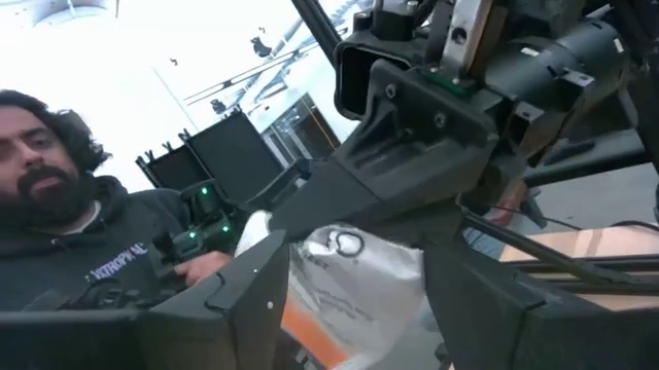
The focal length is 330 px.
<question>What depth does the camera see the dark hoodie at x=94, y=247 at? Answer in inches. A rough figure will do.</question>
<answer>23 inches</answer>
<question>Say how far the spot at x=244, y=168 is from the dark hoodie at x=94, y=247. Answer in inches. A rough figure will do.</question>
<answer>74 inches</answer>
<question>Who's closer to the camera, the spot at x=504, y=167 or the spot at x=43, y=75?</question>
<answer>the spot at x=504, y=167</answer>
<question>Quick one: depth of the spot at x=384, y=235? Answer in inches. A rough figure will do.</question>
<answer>5 inches</answer>
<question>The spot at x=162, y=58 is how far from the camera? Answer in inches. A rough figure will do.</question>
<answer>140 inches</answer>
